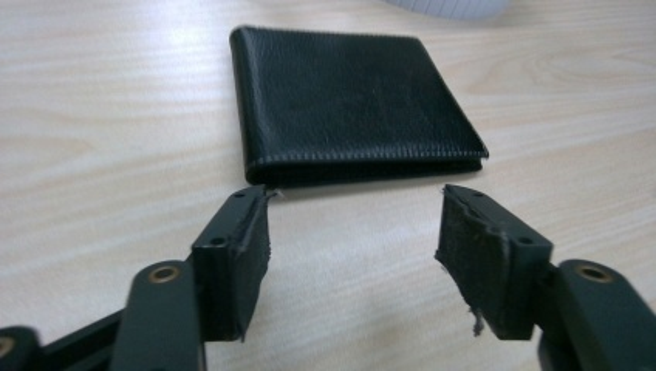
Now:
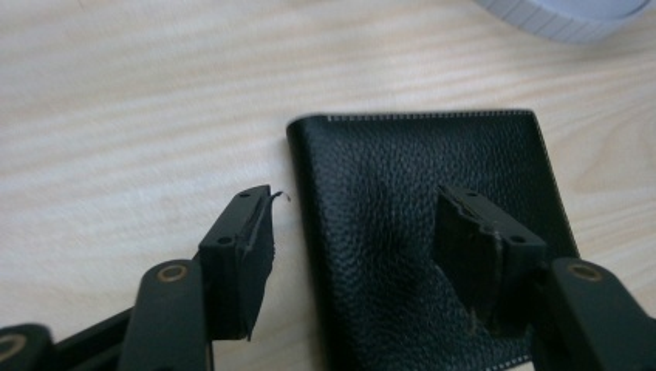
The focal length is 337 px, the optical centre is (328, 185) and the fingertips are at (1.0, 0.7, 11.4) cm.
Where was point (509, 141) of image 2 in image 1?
[401, 56]
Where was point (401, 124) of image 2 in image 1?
[314, 37]
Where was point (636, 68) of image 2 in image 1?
[514, 33]
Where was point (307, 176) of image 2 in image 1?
[243, 68]
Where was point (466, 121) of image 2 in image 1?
[367, 41]
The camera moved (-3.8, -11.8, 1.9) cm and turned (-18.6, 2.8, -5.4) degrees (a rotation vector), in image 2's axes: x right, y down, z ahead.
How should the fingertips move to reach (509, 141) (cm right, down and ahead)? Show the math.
Match in image 1: (401, 56)
Lens distortion: small
Without the rotation = (401, 56) rotated by (18.6, -2.8, 5.4) degrees = (417, -81)
Disparity in y = -81 - 141 = -222 px
Pixels from centre = -81 - 185 = -266 px
Depth = (focal length × move down - pixels from centre × move ahead) / disparity = (337 × (-11.8) - (-266) × 1.9) / (-222) = (-3976.6 - (-505.4)) / (-222) = -3471.2 / (-222) = 15.6 cm
Right of the camera = (x - centre x) × depth / focal length = (509 - 328) × 15.6 / 337 = 8.4 cm
Down from the camera = (y - centre y) × depth / focal length = (141 - 185) × 15.6 / 337 = -2.0 cm
Offset = (right, down, depth) - fingertips = (8.4, -2.0, 15.6) - (1.0, 0.7, 11.4) = (7.4, -2.7, 4.2) cm
Between the fingers? no
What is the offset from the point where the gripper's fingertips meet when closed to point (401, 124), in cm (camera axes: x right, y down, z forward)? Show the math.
Match in image 1: (314, 37)
Lens distortion: small
Without the rotation = (314, 37) rotated by (18.6, -2.8, 5.4) degrees = (315, -124)
Disparity in y = -124 - 124 = -248 px
Pixels from centre = -124 - 185 = -309 px
Depth = (focal length × move down - pixels from centre × move ahead) / disparity = (337 × (-11.8) - (-309) × 1.9) / (-248) = (-3976.6 - (-587.1)) / (-248) = -3389.5 / (-248) = 13.7 cm
Right of the camera = (x - centre x) × depth / focal length = (401 - 328) × 13.7 / 337 = 3.0 cm
Down from the camera = (y - centre y) × depth / focal length = (124 - 185) × 13.7 / 337 = -2.5 cm
Offset = (right, down, depth) - fingertips = (3.0, -2.5, 13.7) - (1.0, 0.7, 11.4) = (2.0, -3.2, 2.3) cm
Between the fingers? no
